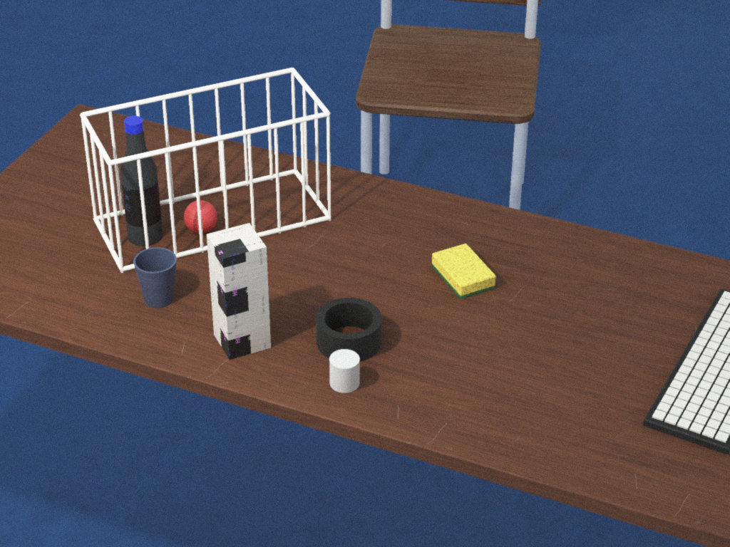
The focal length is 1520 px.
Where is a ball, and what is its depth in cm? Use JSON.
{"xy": [206, 216], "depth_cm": 257.9}
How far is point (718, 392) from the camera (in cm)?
226.7
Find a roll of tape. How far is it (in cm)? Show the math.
Position in the image: (351, 318)
Endpoints: (316, 329), (381, 329)
Span in the image = 381 - 316 = 65 px
True span ~ 9.9 cm
Depth = focal length * true span / span in the image = 1520 * 9.9 / 65 = 231.5 cm
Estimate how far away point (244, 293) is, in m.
2.285
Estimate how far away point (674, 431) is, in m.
2.208
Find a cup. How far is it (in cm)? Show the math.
Position in the image: (156, 275)
Endpoints: (155, 247), (155, 308)
Span in the image = 308 - 247 = 61 px
True span ~ 9.7 cm
Depth = focal length * true span / span in the image = 1520 * 9.7 / 61 = 241.7 cm
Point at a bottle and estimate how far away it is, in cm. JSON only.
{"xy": [134, 188], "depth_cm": 251.2}
